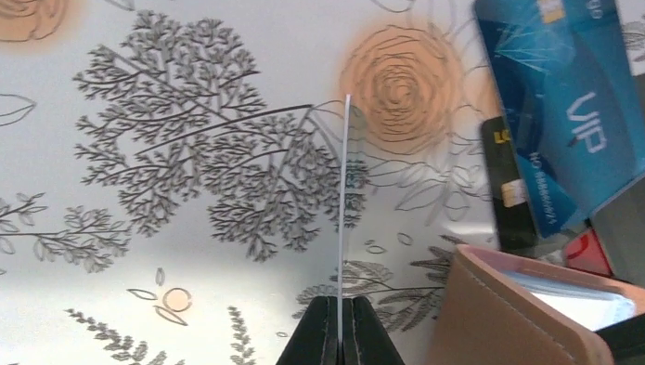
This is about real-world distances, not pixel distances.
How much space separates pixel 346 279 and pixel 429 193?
38 mm

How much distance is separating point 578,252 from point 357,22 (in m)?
0.114

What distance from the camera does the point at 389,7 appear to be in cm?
11.7

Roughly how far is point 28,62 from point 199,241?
2.44 inches

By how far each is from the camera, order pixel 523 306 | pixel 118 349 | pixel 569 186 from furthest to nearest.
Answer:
pixel 569 186 → pixel 118 349 → pixel 523 306

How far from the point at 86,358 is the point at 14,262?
0.108ft

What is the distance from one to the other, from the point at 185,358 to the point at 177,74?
3.23 inches

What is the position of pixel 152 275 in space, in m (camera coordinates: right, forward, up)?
(-0.048, 0.115, -0.026)

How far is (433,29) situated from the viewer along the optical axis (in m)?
0.121

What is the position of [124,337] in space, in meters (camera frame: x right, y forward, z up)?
(-0.056, 0.116, -0.044)

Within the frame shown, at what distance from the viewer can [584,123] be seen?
13.6 centimetres

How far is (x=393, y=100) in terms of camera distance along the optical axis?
4.79 inches

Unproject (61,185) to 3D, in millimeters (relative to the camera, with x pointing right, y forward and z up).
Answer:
(-68, 106, -1)

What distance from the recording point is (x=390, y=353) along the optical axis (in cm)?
6.5

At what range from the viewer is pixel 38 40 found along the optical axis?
0.327 feet

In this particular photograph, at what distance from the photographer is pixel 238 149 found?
0.114 meters

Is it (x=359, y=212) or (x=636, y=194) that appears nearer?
(x=359, y=212)

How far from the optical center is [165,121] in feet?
0.358

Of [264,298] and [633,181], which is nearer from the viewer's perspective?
[264,298]

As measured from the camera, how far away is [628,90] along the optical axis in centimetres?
13.9

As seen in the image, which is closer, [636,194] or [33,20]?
[33,20]

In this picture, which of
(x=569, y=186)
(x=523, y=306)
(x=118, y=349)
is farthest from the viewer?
(x=569, y=186)

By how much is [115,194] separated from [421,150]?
0.295 ft
